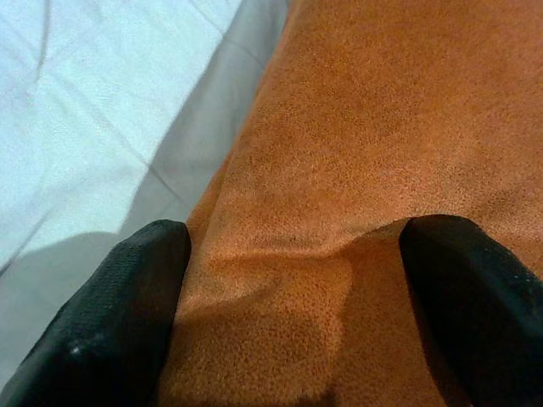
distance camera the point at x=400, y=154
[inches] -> 3.9 inches
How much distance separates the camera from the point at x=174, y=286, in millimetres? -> 84 millimetres
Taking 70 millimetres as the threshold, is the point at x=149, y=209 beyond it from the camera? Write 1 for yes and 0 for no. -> 1
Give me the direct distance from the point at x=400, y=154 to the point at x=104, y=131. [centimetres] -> 12.3 centimetres
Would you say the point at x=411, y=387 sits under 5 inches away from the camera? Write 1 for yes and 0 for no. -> 1
